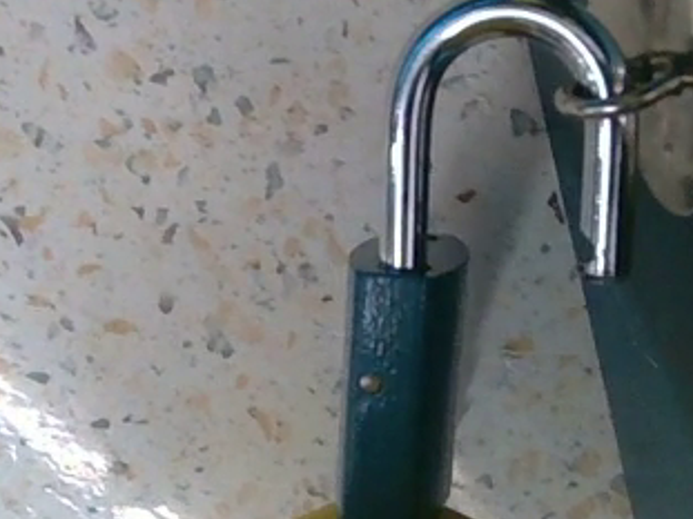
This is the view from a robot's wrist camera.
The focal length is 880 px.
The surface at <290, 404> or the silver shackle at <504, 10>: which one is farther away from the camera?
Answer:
the surface at <290, 404>
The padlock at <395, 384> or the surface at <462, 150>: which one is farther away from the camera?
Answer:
the surface at <462, 150>
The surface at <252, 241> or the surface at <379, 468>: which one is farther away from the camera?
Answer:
the surface at <252, 241>
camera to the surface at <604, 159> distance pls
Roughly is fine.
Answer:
75 mm
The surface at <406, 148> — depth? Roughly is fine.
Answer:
77 mm
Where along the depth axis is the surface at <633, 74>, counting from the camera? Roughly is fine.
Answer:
73 mm
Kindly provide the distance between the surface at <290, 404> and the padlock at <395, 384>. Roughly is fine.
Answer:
40 mm
